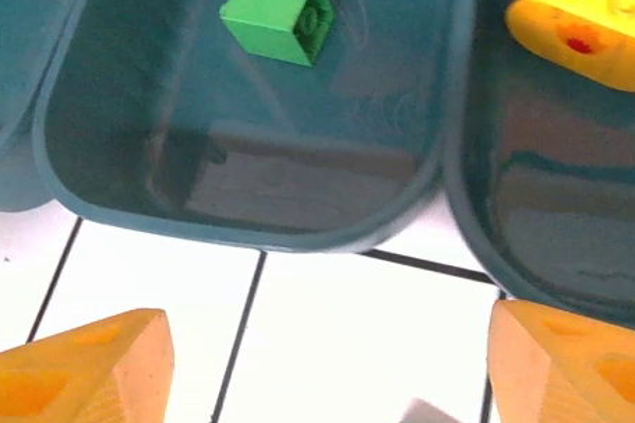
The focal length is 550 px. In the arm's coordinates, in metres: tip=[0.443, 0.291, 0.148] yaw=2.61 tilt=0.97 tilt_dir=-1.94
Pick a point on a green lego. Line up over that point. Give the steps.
Green lego: at (277, 14)
Where the gripper would land: (412, 381)
Gap right in the image ≈ -0.041 m
Gap up in the image ≈ 0.149 m
Image right, in the arm's axes = (cos(yaw), sin(yaw)) = (cos(2.61), sin(2.61)) = (-0.862, 0.507)
Image up, in the arm's axes = (-sin(yaw), cos(yaw)) = (-0.507, -0.862)
Move = gap right × image right + gap up × image up = -0.041 × (-0.862, 0.507) + 0.149 × (-0.507, -0.862) = (-0.040, -0.149) m
Goal = tip + move = (0.443, 0.291) + (-0.040, -0.149) = (0.403, 0.142) m
Distance to move = √((-0.040)² + (-0.149)²) = 0.154 m
Lined up already (within 0.02 m)? 0.154 ≥ 0.02, so no
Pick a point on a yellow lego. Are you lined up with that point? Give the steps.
Yellow lego: at (606, 14)
Where the gripper would land: (412, 381)
Gap right in the image ≈ 0.086 m
Gap up in the image ≈ 0.116 m
Image right, in the arm's axes = (cos(yaw), sin(yaw)) = (cos(2.61), sin(2.61)) = (-0.862, 0.507)
Image up, in the arm's axes = (-sin(yaw), cos(yaw)) = (-0.507, -0.862)
Move = gap right × image right + gap up × image up = 0.086 × (-0.862, 0.507) + 0.116 × (-0.507, -0.862) = (-0.133, -0.056) m
Goal = tip + move = (0.443, 0.291) + (-0.133, -0.056) = (0.310, 0.235) m
Distance to move = √((-0.133)² + (-0.056)²) = 0.144 m
Lined up (within 0.02 m)? 0.144 ≥ 0.02, so no
